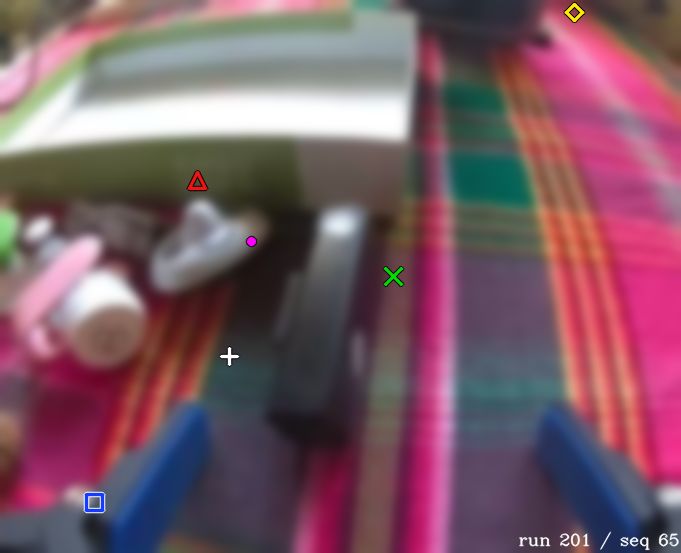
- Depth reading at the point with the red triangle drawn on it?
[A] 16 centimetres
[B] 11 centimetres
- [A] 16 centimetres
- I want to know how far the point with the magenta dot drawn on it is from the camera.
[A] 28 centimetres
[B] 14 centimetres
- [B] 14 centimetres
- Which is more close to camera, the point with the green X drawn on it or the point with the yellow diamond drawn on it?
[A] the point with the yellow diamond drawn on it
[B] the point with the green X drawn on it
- [B] the point with the green X drawn on it
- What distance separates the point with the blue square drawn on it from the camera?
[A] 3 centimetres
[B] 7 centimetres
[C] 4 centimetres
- [B] 7 centimetres
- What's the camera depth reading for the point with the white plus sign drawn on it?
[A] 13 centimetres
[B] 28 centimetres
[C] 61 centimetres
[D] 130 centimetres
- [A] 13 centimetres
